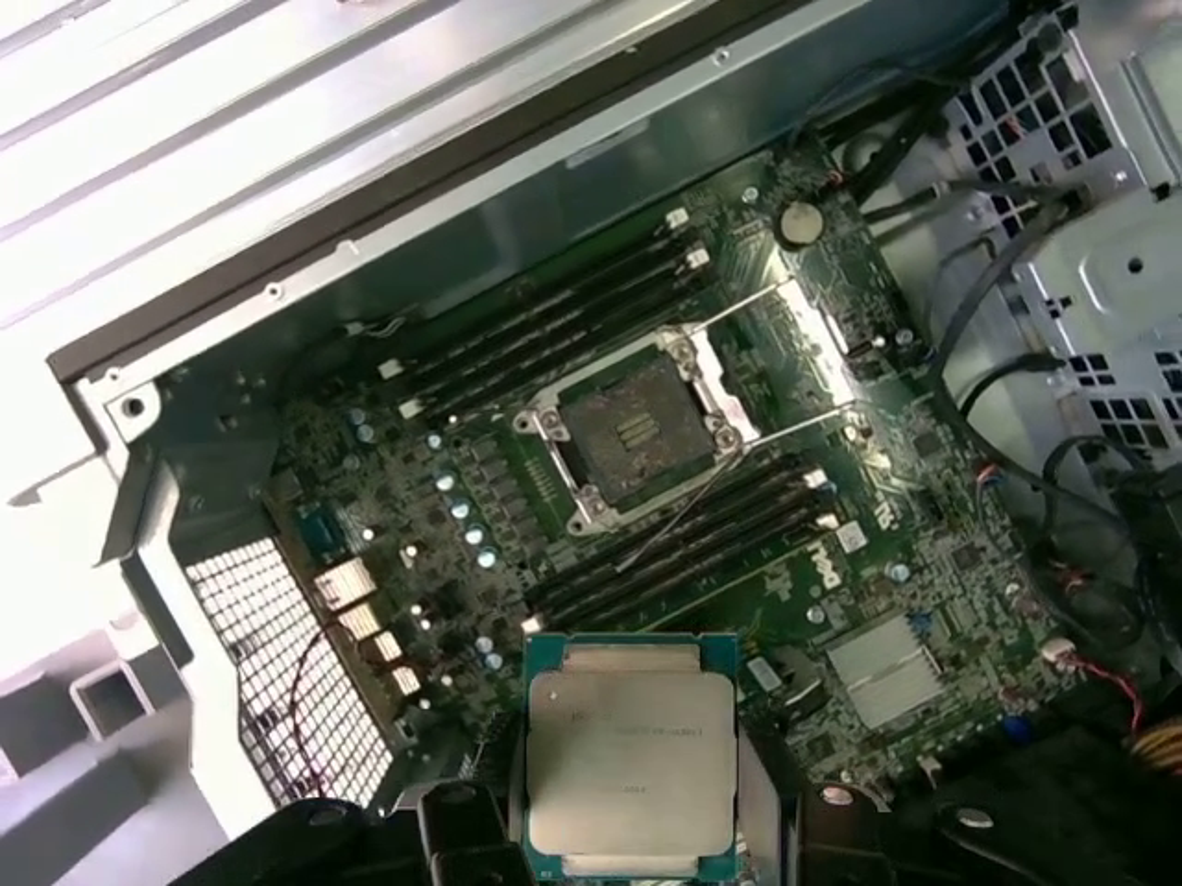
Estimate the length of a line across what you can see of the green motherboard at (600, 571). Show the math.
Physical span ≈ 29.6 cm
Endpoints: (373, 677), (938, 415)
Span in the image = √((938 - 373)² + (677 - 415)²) = 623 px
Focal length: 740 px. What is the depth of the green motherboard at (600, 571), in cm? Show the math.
Distance = focal length · physical span / span in the image = 740 · 29.6 / 623 = 35.2 cm
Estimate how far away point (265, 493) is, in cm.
32.3
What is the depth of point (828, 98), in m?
0.321
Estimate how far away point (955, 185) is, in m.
0.358
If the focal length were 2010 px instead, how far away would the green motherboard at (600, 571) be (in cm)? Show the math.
Distance = focal length · physical span / span in the image = 2010 · 29.6 / 623 = 95.5 cm
